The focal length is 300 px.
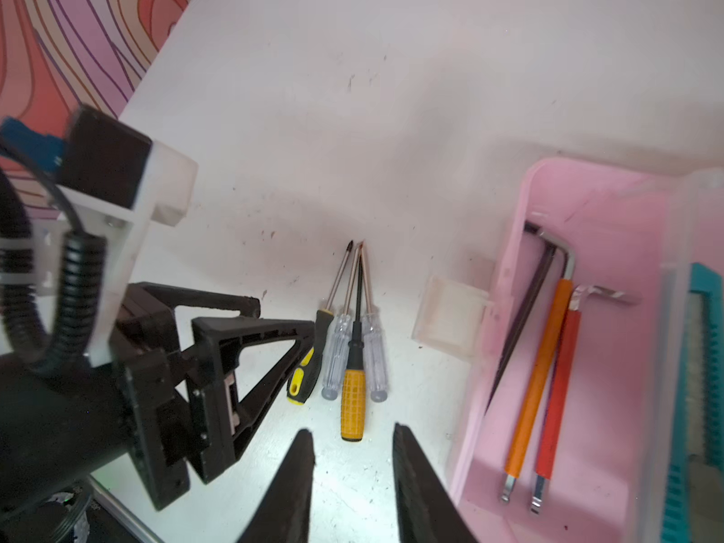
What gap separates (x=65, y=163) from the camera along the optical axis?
102 mm

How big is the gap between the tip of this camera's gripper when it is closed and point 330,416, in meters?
0.208

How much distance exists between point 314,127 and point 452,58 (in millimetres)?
179

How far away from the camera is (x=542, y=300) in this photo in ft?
0.923

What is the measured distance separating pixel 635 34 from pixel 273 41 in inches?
16.67

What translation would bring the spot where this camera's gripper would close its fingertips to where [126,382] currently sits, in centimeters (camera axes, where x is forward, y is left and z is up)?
(1.2, 8.0, 1.3)

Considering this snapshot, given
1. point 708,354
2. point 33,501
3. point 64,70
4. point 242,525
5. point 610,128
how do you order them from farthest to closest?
point 64,70
point 610,128
point 242,525
point 708,354
point 33,501

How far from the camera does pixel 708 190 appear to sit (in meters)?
0.190

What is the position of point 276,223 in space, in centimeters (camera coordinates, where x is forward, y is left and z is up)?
(34.2, 9.9, 5.1)

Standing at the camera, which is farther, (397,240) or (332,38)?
(332,38)

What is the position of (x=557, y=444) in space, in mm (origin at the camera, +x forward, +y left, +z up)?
(253, -158, -131)

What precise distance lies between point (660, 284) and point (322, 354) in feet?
0.810

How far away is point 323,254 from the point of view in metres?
0.325

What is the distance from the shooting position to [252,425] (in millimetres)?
152

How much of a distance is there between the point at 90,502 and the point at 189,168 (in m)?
0.365

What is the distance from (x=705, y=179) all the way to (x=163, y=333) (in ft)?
1.020

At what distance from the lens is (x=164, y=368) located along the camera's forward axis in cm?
11.1

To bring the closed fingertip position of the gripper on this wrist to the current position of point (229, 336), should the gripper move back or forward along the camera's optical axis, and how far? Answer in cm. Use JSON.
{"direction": "forward", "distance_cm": 3.6}

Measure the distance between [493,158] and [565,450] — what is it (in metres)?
0.257

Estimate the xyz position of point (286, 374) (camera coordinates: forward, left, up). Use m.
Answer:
(0.177, 0.045, -0.057)

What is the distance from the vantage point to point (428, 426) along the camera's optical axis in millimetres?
272

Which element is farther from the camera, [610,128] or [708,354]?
[610,128]

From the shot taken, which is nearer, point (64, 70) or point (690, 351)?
point (690, 351)

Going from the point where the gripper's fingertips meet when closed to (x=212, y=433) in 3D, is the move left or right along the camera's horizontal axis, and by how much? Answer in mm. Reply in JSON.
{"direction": "left", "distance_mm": 59}

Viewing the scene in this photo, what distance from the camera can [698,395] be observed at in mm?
172

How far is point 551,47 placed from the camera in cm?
34.6

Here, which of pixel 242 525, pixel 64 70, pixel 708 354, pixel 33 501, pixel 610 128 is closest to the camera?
pixel 33 501
